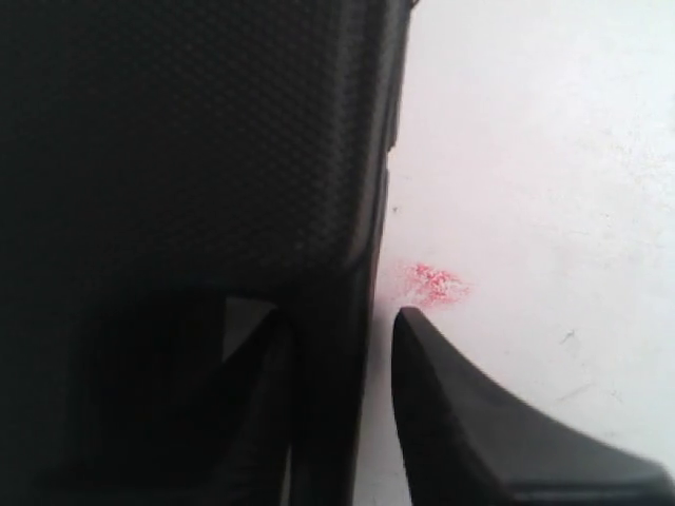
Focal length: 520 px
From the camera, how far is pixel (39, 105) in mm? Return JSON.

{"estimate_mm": 83}

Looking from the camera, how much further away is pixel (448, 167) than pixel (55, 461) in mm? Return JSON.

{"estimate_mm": 40}

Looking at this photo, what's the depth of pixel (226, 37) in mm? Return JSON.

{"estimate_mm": 79}

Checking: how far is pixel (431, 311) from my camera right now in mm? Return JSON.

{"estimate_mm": 137}

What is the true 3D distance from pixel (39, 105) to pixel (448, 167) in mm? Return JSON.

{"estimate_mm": 89}

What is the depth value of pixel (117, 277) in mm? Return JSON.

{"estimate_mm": 84}

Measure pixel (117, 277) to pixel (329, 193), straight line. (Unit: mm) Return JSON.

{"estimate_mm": 37}

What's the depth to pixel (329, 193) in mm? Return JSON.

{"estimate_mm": 80}

